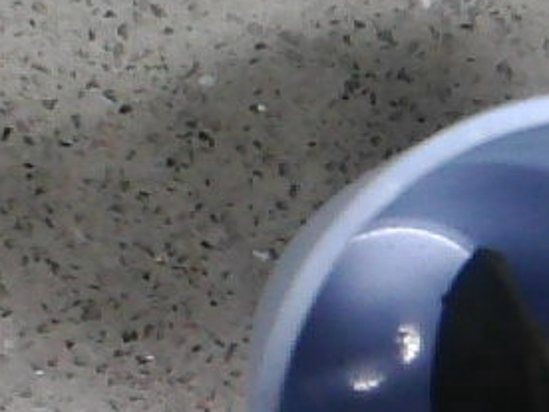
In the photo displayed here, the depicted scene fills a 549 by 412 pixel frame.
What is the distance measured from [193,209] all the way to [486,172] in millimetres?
68

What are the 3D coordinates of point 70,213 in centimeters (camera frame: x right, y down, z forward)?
(-4.3, 0.2, 20.5)

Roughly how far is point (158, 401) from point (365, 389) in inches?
1.70

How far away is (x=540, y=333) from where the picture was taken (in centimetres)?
10.0

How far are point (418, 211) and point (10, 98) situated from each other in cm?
8.9

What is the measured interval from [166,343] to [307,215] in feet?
0.132

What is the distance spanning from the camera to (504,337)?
0.348 feet

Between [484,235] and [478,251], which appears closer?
[478,251]

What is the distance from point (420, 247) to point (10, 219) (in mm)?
87

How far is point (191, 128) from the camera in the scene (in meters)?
0.207

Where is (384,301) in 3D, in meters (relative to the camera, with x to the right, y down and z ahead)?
(0.023, 0.020, 0.208)

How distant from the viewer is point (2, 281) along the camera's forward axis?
204 mm

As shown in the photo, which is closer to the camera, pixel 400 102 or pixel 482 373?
pixel 482 373

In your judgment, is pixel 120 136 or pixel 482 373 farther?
pixel 120 136

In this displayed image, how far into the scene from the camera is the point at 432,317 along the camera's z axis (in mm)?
209

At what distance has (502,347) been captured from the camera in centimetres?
10.6

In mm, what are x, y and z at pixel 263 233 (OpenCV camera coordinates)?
(-2, 6, 208)

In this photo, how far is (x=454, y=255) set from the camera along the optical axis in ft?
0.682

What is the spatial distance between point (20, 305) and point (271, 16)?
8.1 cm

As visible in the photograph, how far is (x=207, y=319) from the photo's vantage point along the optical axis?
207 millimetres

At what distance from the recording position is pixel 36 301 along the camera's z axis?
0.204 meters
